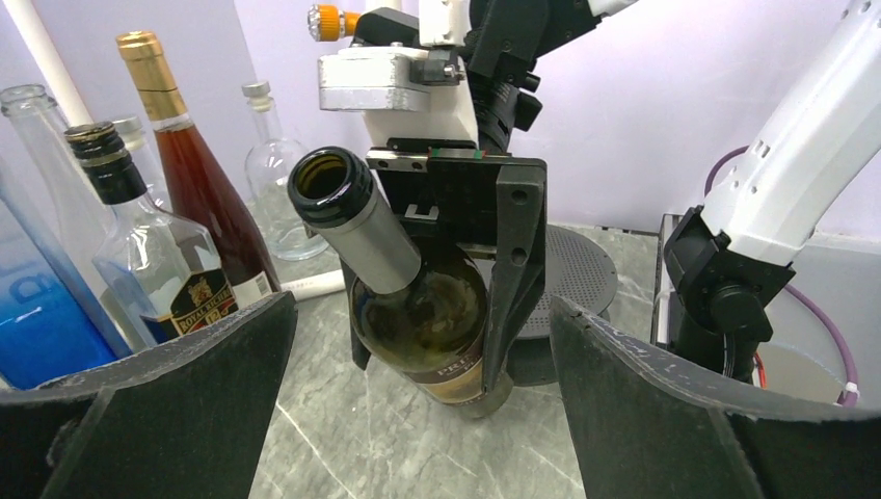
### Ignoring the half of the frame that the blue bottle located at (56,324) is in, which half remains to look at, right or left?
right

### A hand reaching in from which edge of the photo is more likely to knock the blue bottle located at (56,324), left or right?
left

